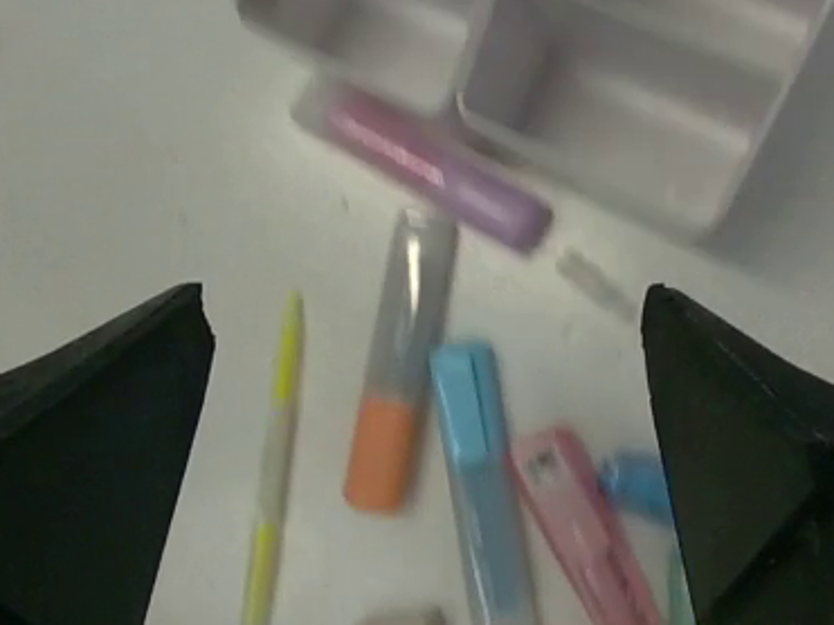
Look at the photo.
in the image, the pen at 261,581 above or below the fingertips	Below
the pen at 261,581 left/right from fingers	Left 3 in
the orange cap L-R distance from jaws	Left 1 in
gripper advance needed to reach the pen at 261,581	1 in
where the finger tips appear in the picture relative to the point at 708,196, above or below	Below
